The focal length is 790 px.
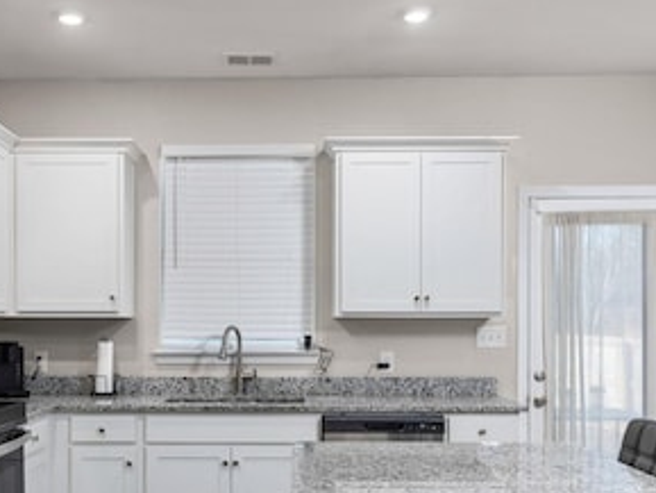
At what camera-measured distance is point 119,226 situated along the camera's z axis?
4.12m

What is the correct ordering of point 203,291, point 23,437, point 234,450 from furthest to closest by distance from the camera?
point 203,291 > point 234,450 > point 23,437

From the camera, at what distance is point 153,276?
14.5 feet

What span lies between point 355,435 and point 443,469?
67.0 inches

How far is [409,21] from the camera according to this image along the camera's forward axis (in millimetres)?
3807

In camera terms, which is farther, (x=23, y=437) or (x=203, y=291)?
(x=203, y=291)

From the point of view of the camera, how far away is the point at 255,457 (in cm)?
376

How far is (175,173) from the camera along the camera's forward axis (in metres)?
4.49

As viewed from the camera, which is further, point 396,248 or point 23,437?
point 396,248

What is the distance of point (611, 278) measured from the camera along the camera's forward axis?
4602 millimetres

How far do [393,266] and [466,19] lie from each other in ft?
4.09

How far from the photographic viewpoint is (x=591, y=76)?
4.68 metres

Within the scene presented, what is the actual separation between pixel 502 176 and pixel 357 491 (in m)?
2.85

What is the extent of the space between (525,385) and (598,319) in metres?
0.54

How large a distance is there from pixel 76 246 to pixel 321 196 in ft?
4.53

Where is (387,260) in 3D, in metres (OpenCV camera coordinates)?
(0.30, 0.08, 4.24)

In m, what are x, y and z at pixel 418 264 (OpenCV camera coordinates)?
(0.47, 0.11, 4.25)

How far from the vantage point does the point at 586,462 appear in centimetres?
227

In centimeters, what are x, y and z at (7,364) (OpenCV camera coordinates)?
(-168, 62, 397)

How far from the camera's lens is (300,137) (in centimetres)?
454

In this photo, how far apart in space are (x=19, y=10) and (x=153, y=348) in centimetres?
187

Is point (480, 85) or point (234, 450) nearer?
point (234, 450)

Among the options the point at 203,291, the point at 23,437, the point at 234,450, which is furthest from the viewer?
the point at 203,291
